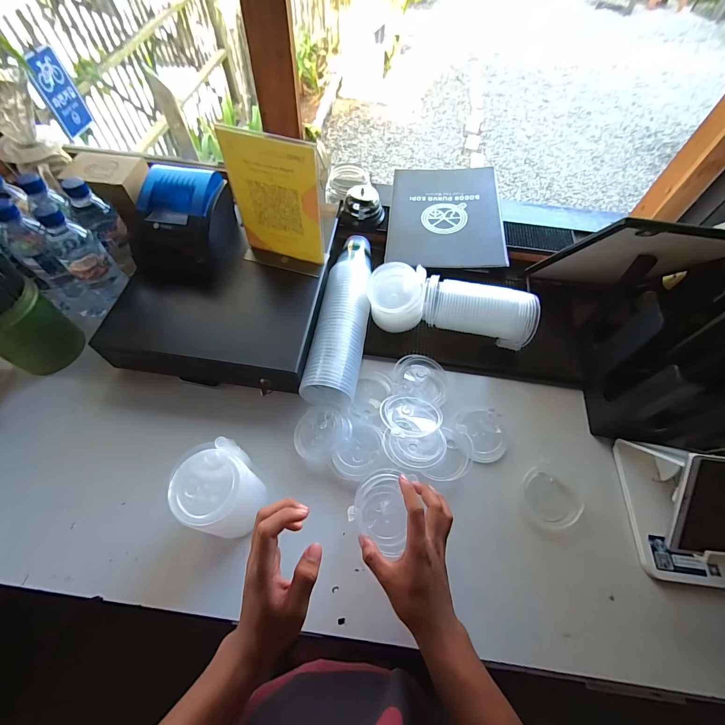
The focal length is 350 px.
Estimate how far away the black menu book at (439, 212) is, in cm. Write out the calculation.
Endpoints: (387, 225), (503, 225)
True span ≈ 24.5 cm
Span in the image = 503 - 387 = 116 px
Distance = focal length × true span / span in the image = 350 × 24.5 / 116 = 73.9 cm
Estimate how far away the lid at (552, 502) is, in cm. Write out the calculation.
Endpoints: (523, 477), (577, 520)
True span ≈ 10.5 cm
Span in the image = √((577 - 523)² + (520 - 477)²) = 69 px
Distance = focal length × true span / span in the image = 350 × 10.5 / 69 = 53.3 cm
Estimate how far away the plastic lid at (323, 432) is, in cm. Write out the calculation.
Endpoints: (293, 434), (351, 434)
True span ≈ 9.2 cm
Span in the image = 351 - 293 = 58 px
Distance = focal length × true span / span in the image = 350 × 9.2 / 58 = 55.5 cm
